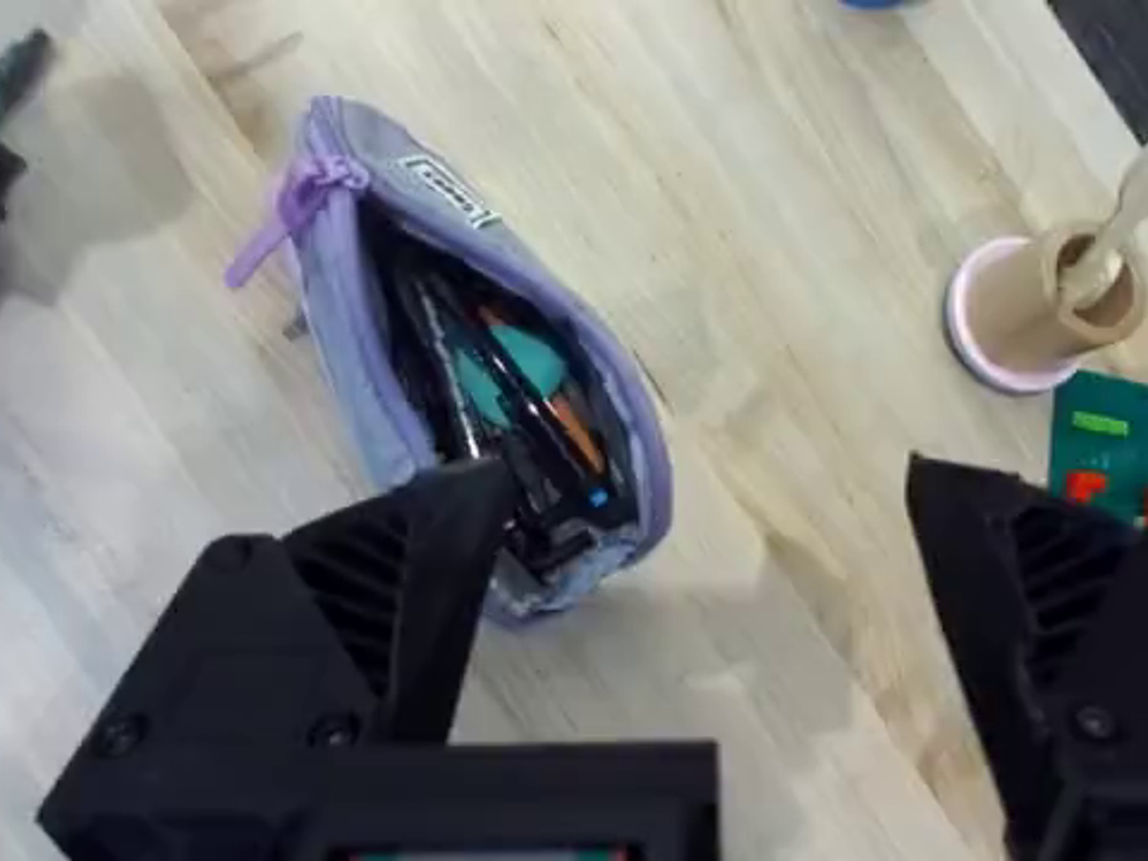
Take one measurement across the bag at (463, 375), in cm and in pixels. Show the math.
True size ≈ 18.4 cm
Opposite edges: (287, 176), (630, 563)
Apparent size = √((630 − 287)² + (563 − 176)²) = 517 px
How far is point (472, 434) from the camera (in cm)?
34.7
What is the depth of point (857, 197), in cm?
44.7
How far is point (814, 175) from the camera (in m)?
0.443
